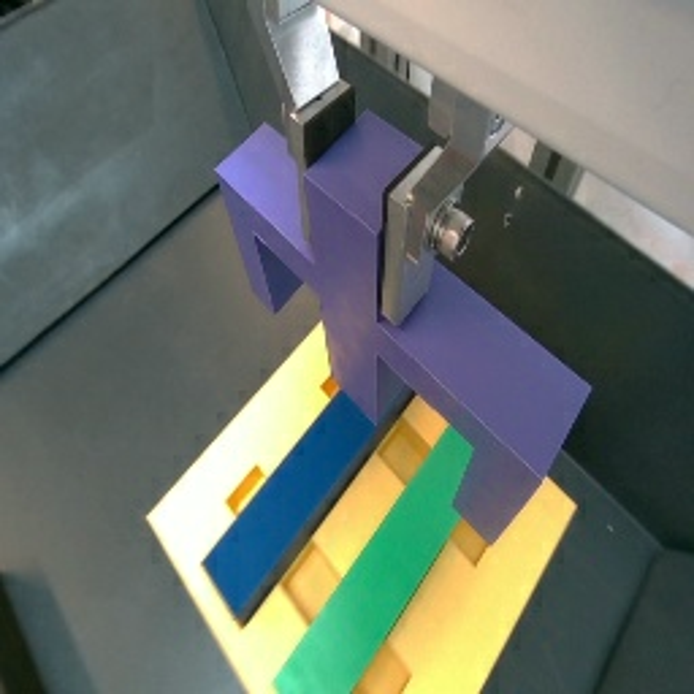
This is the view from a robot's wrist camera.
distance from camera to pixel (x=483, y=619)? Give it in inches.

11.3 in

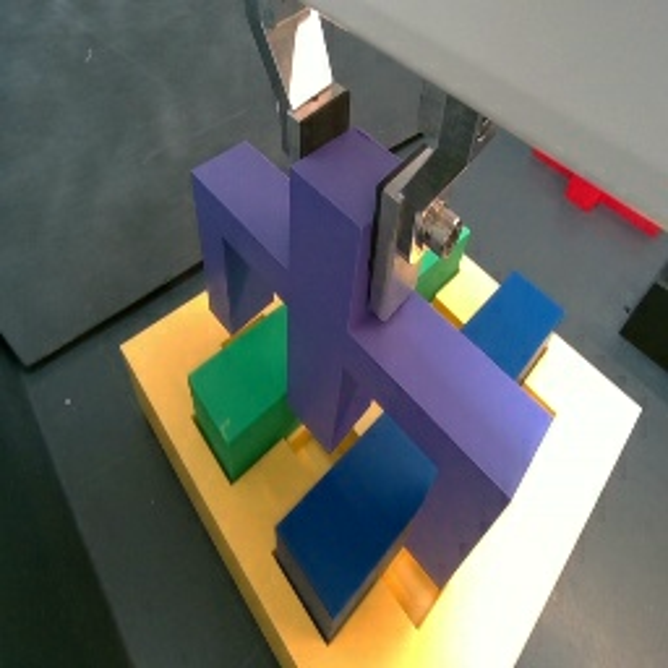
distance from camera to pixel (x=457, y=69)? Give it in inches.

2.7 in

